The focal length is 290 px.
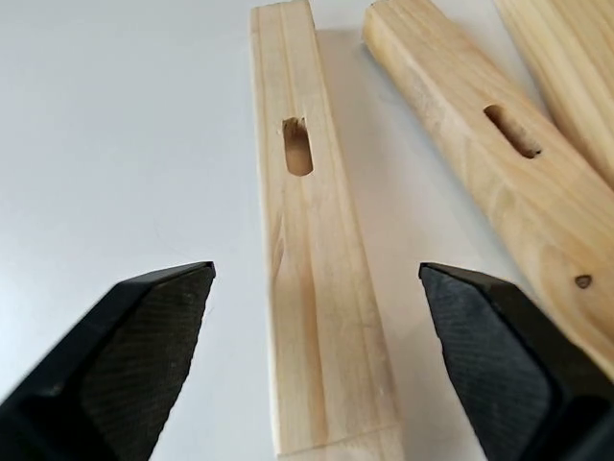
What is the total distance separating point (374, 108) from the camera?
15.3cm

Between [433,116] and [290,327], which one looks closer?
[290,327]

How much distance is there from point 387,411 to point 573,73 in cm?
16.3

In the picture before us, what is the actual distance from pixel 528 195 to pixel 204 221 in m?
0.125

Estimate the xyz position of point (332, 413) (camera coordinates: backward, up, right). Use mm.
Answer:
(-82, -46, 5)

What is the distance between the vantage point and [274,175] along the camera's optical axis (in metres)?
0.117

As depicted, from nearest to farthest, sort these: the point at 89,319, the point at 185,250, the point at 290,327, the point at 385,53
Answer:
1. the point at 89,319
2. the point at 290,327
3. the point at 185,250
4. the point at 385,53

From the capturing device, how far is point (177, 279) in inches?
2.98

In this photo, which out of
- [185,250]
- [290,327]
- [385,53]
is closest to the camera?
[290,327]

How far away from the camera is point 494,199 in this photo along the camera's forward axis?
0.350 ft

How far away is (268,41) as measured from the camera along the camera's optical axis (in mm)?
154

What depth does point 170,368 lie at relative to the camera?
0.236 feet

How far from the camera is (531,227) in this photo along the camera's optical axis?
0.312 feet

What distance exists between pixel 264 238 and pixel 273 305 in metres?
0.026

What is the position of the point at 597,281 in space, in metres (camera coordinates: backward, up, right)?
(-0.083, -0.009, 0.082)

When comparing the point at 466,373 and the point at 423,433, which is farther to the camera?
the point at 423,433

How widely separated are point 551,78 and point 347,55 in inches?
4.12

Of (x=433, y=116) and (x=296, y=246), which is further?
(x=433, y=116)

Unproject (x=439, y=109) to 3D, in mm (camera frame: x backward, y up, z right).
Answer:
(-122, 59, 53)

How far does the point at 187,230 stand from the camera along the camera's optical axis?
0.425ft

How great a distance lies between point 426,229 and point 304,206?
53mm

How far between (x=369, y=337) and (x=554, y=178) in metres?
0.083

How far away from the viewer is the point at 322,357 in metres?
0.088
